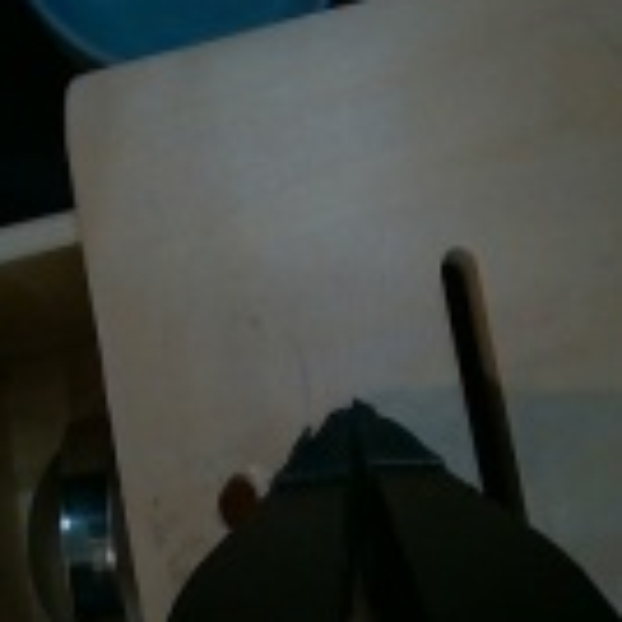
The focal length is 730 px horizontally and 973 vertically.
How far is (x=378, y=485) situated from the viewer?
11.1cm

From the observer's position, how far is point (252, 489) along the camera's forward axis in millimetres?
135

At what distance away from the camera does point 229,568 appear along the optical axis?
0.089 m

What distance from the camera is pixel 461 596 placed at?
0.081 meters

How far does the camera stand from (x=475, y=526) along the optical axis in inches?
3.76

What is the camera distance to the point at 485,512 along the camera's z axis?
99 millimetres
